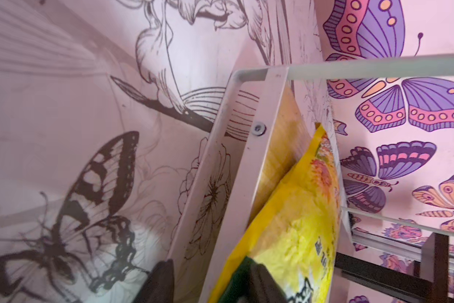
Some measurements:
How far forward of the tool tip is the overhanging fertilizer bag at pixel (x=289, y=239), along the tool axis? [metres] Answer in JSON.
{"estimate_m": 0.021}
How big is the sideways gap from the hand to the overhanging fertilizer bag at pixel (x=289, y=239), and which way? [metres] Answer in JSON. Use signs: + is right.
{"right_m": 0.036}
